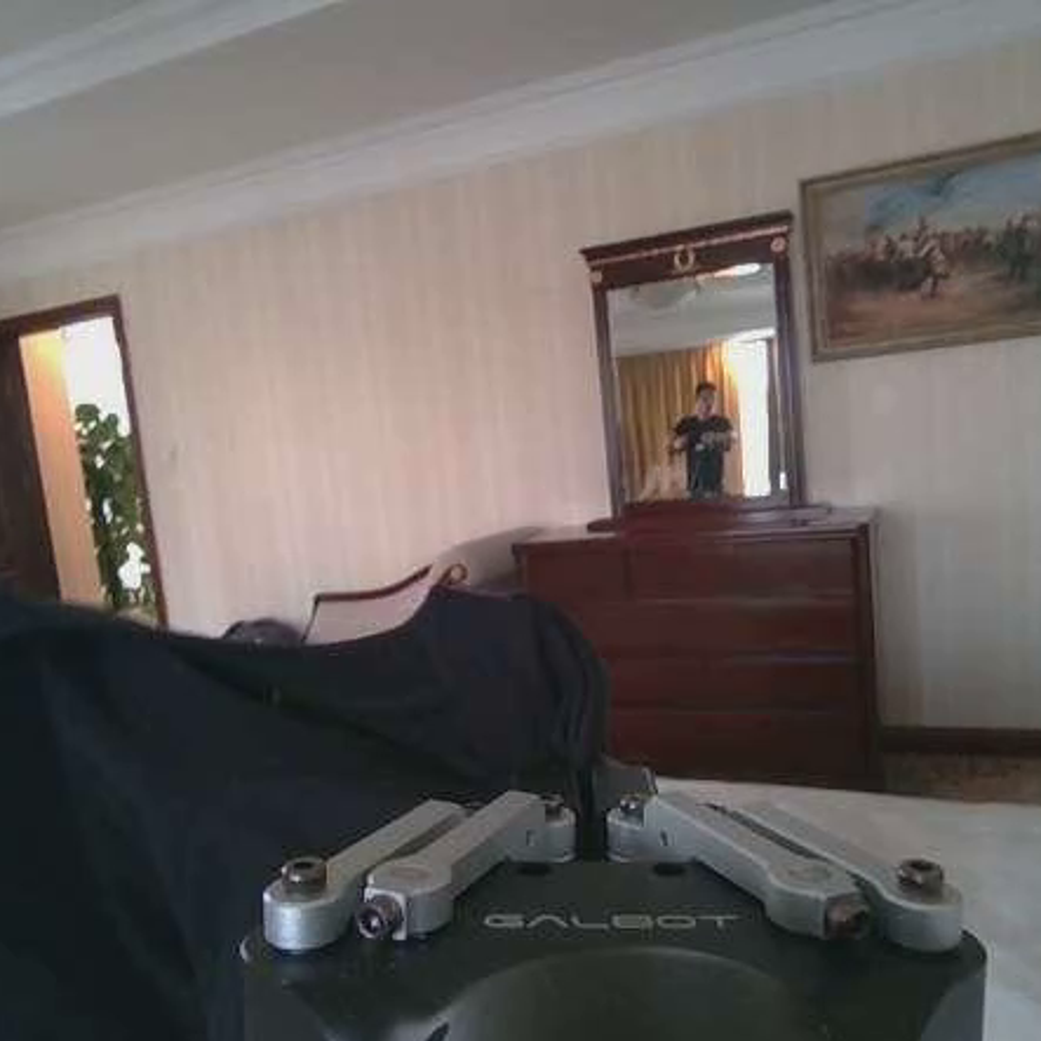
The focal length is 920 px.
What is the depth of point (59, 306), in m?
4.455
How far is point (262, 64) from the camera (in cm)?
295.5
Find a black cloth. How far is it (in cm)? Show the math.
Location: (703, 452)
Edge pixels: (702, 420), (709, 495)
Apparent span = sqrt((709 - 702)^2 + (495 - 420)^2) = 75 px
True span ≈ 27.1 cm
Distance = focal length * true span / apparent span = 920 * 27.1 / 75 = 332.4 cm
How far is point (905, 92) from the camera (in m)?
2.931
